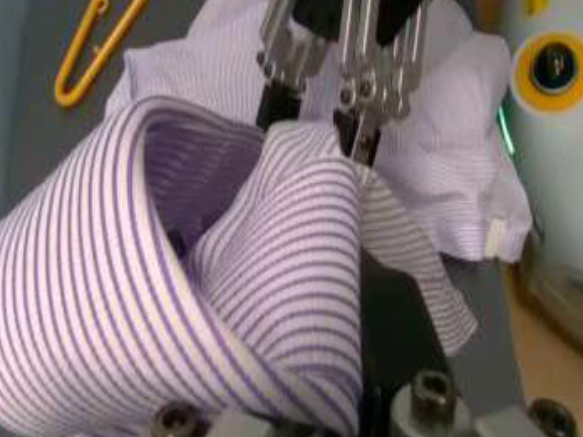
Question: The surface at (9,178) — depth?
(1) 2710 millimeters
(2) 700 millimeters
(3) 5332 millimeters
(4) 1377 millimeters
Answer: 2

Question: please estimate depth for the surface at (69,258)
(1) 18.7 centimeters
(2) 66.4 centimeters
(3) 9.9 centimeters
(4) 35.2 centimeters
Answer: 3

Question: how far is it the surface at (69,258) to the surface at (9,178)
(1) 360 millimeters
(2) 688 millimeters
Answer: 2

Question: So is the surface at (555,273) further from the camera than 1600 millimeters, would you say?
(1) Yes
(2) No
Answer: 2

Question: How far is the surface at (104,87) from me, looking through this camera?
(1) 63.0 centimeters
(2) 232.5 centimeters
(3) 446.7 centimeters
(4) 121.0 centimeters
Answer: 1

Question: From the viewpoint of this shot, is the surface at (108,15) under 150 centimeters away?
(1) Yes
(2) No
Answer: 1

